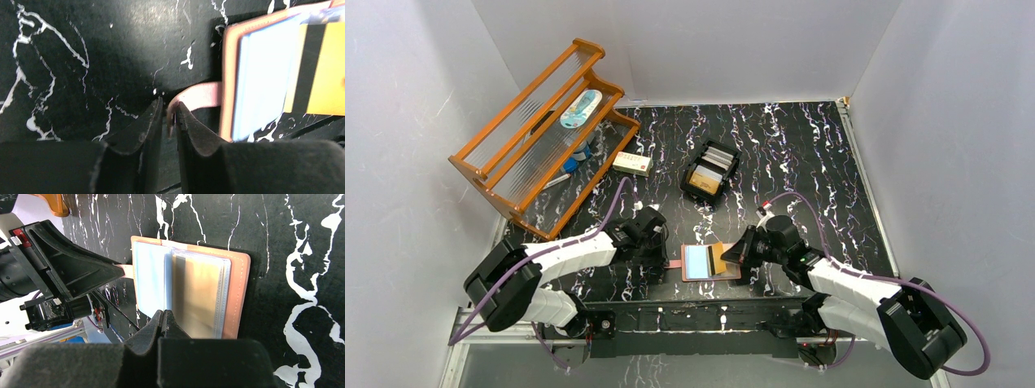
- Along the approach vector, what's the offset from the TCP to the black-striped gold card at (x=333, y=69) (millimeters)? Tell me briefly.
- Around 30 millimeters forward.
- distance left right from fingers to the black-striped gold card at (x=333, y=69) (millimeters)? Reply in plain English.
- For the black-striped gold card at (x=333, y=69): 130 millimeters to the right.
